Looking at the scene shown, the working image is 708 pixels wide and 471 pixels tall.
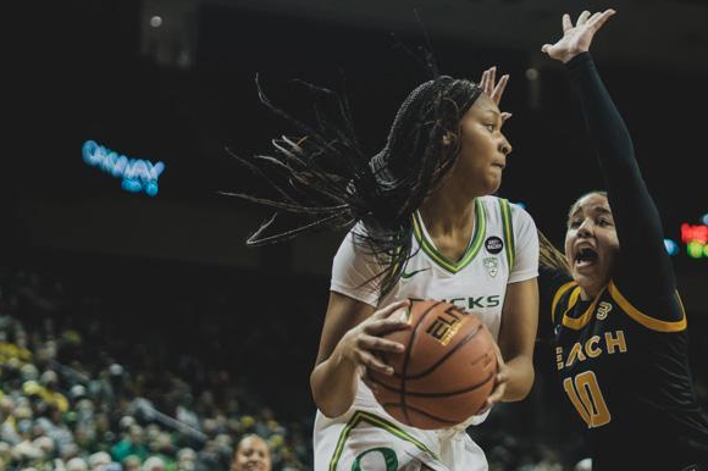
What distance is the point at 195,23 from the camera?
20684 mm

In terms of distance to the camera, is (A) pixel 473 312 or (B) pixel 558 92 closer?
(A) pixel 473 312

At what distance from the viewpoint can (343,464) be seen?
3.76 metres

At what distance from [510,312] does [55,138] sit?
17.6 metres

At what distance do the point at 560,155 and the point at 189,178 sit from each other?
635 centimetres

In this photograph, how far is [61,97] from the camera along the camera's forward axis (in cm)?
2062

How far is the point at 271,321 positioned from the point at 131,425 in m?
8.98

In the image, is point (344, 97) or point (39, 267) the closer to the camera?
point (344, 97)

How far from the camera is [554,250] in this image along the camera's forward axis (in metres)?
4.77

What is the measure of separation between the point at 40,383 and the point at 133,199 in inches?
343

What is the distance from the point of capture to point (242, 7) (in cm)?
2079

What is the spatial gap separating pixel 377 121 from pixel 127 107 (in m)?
3.98

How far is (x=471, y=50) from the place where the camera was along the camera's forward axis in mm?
21720

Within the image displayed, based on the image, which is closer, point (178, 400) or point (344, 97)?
point (344, 97)

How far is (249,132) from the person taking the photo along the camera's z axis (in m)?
22.1

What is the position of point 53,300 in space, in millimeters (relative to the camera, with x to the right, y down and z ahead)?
(-4241, 922, 19727)

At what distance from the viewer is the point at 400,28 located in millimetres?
21056

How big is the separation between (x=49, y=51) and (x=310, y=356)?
6.38m

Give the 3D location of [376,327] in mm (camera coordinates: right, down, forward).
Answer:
(57, 229, 3386)

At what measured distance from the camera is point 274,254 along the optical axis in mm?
23925

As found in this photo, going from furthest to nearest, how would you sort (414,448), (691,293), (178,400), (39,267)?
(691,293) > (39,267) > (178,400) > (414,448)

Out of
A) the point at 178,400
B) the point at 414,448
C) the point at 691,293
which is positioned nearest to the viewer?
the point at 414,448

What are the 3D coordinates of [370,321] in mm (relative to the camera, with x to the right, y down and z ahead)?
(42, 216, 3415)
